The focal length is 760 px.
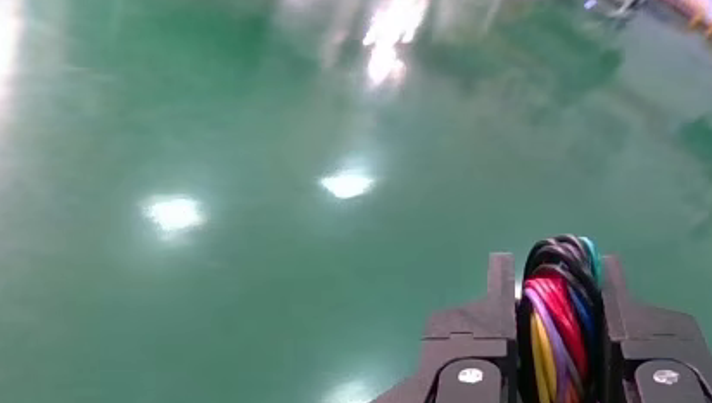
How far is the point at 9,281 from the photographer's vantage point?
180.6 cm

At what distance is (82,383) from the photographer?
1.62 metres

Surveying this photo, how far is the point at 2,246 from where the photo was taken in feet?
6.20

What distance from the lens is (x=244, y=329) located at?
73.51 inches

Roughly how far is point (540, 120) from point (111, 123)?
1.88m

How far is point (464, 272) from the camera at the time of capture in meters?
2.33

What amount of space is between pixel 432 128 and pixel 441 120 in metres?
0.10

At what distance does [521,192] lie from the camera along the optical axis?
285.2 cm

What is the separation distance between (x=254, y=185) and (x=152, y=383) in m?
0.85

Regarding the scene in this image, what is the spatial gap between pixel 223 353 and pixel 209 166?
2.545 ft

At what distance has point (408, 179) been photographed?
8.844 feet

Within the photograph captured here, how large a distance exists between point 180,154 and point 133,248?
1.546ft

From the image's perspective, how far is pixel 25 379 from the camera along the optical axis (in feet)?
5.23

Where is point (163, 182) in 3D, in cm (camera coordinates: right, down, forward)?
(-52.3, -4.7, 227.0)

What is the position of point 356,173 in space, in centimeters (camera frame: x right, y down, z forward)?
(1.4, -9.1, 262.0)

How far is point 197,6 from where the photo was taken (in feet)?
10.96

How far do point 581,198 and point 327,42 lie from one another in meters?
1.31

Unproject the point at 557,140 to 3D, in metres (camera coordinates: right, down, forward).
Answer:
(0.907, -0.277, 3.335)
